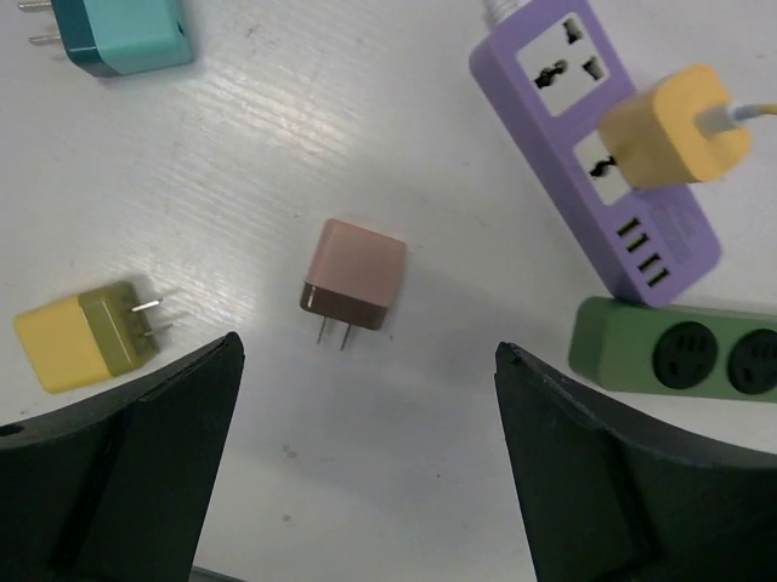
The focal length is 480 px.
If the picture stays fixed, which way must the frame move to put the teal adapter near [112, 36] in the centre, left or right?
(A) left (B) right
A
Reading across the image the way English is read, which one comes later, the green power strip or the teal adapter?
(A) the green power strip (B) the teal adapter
A
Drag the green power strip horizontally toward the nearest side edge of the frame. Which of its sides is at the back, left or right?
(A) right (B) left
B
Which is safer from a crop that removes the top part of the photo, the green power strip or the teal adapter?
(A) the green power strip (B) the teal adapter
A
